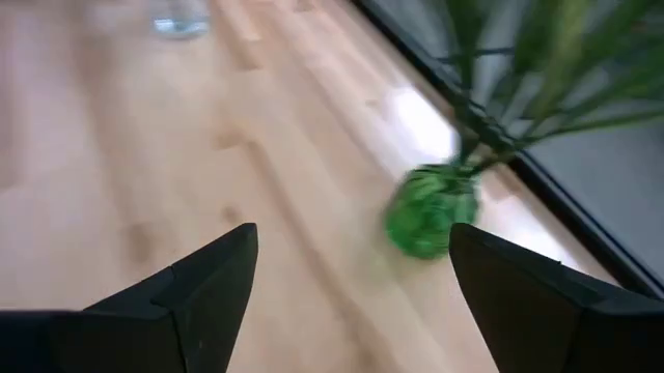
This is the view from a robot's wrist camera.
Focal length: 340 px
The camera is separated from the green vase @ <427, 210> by 24 cm.
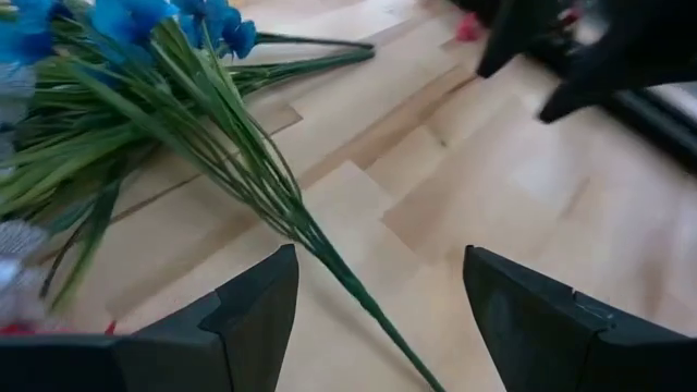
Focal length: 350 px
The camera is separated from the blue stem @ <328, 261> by 17 cm.
